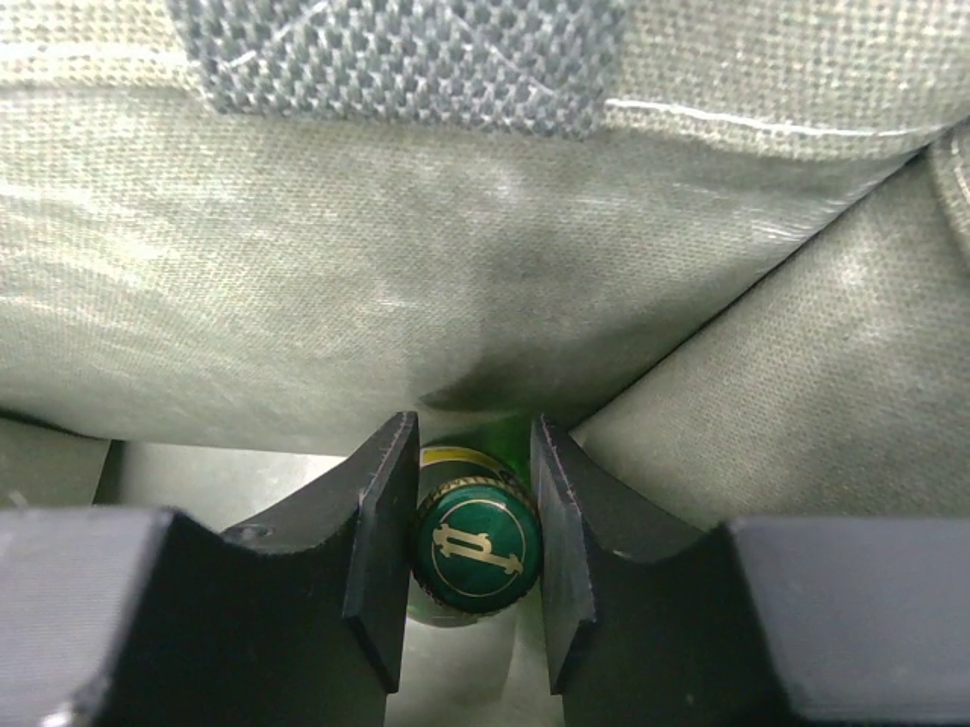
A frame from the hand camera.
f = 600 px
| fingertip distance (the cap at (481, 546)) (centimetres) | 4.2 |
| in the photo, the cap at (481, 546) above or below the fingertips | below |
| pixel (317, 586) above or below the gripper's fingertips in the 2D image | below |
